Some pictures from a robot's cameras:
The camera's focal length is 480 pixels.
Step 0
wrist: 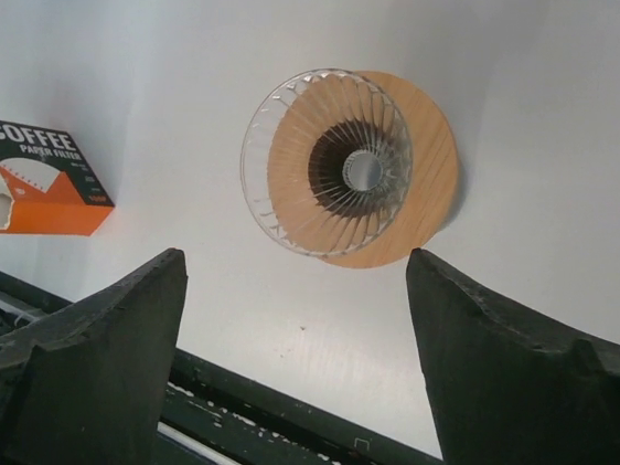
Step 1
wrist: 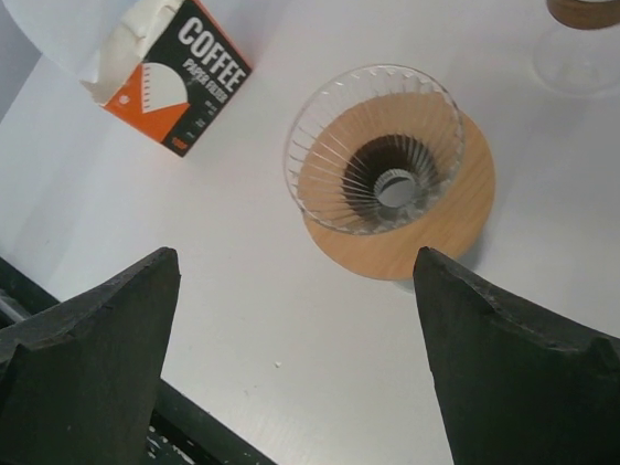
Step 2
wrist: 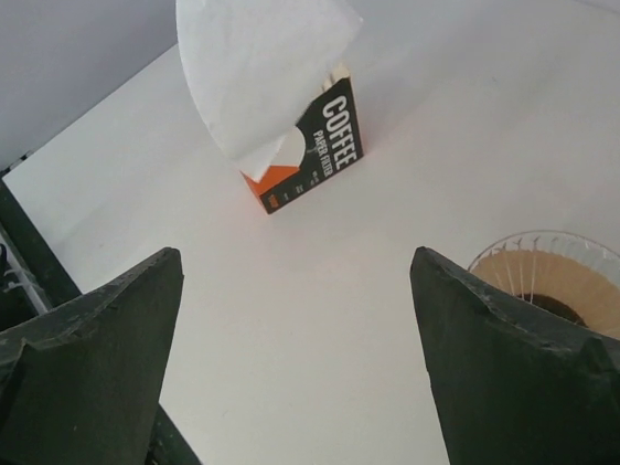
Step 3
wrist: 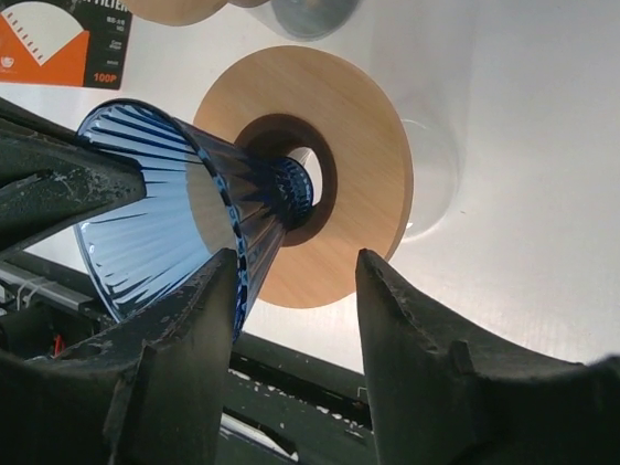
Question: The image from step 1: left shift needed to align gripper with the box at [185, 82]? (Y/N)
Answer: Y

